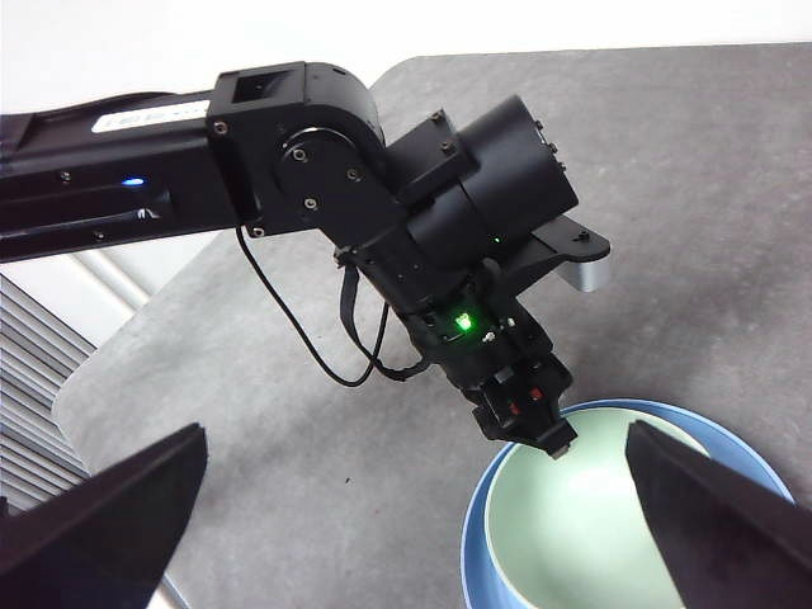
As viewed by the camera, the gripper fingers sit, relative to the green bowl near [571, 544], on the left.
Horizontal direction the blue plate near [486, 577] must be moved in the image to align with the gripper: left.
